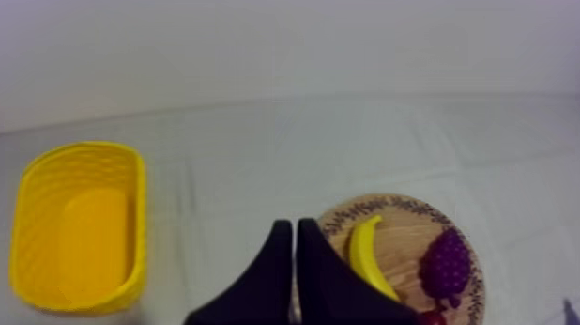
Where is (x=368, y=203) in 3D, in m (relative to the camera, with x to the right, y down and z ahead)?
(0.132, 0.069, 0.600)

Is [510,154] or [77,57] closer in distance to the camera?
[77,57]

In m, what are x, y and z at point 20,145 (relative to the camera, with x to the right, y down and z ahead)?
(-0.524, -0.035, 0.562)

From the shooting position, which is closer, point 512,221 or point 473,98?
point 512,221

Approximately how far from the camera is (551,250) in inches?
23.46

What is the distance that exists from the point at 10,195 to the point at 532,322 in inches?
37.71

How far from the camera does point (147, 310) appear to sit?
0.456 m

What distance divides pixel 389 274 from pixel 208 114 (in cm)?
43.1

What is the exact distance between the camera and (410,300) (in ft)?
1.693

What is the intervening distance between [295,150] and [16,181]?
1.715ft

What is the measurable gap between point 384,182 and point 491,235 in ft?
0.784

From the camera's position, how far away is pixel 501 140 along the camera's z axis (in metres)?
0.772

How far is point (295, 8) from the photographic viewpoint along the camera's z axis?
0.554 metres

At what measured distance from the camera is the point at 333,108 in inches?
28.82

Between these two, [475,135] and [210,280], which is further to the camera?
[475,135]

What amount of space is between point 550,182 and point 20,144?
3.835 feet

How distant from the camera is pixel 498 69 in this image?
78.7 cm

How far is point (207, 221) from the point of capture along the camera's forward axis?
0.553 metres

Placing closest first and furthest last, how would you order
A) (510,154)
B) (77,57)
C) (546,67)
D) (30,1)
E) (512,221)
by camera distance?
(30,1)
(77,57)
(512,221)
(510,154)
(546,67)

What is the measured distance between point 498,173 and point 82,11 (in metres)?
0.856

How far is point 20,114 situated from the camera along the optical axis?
1.810ft

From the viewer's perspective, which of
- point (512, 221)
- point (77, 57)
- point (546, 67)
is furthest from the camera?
point (546, 67)

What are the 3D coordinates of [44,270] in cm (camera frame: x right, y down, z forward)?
(-35.0, 15.3, 41.4)
